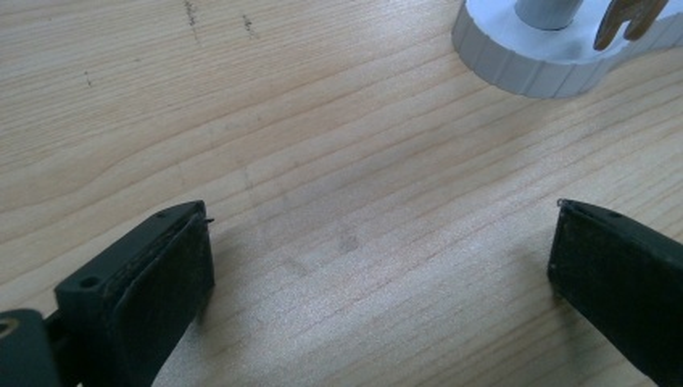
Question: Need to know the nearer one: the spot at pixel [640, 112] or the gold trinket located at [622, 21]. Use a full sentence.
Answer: Between the spot at pixel [640, 112] and the gold trinket located at [622, 21], the one more in the foreground is the gold trinket located at [622, 21].

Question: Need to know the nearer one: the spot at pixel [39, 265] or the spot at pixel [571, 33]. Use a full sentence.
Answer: Between the spot at pixel [39, 265] and the spot at pixel [571, 33], the one more in the foreground is the spot at pixel [39, 265].

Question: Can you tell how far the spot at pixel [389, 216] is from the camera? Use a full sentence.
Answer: Measured from the camera, the spot at pixel [389, 216] is 10.3 centimetres away.

